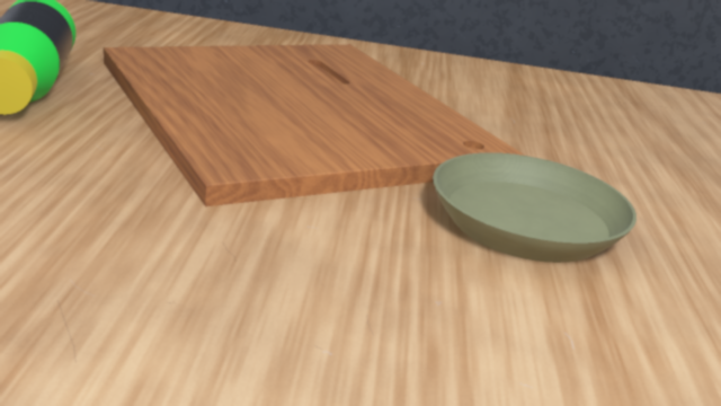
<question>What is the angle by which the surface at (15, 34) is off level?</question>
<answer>Roughly 21°.</answer>
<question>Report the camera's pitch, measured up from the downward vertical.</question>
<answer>Roughly 64°.</answer>
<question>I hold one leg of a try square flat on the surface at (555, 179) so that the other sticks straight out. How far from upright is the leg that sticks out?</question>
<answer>Roughly 55°.</answer>
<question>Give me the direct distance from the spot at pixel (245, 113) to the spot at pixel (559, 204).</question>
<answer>Roughly 7 inches.</answer>
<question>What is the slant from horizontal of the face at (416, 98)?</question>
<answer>Roughly 0°.</answer>
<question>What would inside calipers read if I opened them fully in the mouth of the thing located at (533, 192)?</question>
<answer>Roughly 4 inches.</answer>
